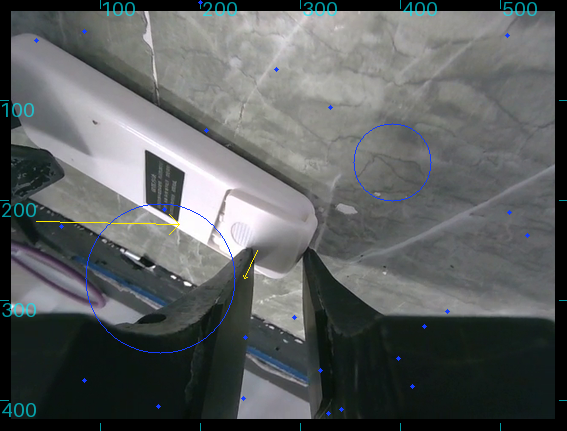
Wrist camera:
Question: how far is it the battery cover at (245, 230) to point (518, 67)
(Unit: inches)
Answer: 4.0in

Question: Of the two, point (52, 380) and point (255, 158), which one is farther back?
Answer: Point (255, 158)

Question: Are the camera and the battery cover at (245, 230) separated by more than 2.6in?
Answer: Yes

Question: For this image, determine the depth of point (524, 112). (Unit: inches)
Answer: 3.3in

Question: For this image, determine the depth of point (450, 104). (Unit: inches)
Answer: 3.5in

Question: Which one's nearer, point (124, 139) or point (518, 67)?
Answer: Point (518, 67)

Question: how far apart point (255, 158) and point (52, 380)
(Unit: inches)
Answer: 4.2in

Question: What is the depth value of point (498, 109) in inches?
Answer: 3.3in

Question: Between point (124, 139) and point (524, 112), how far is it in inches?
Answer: 5.1in

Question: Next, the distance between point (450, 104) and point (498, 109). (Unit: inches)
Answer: 0.4in

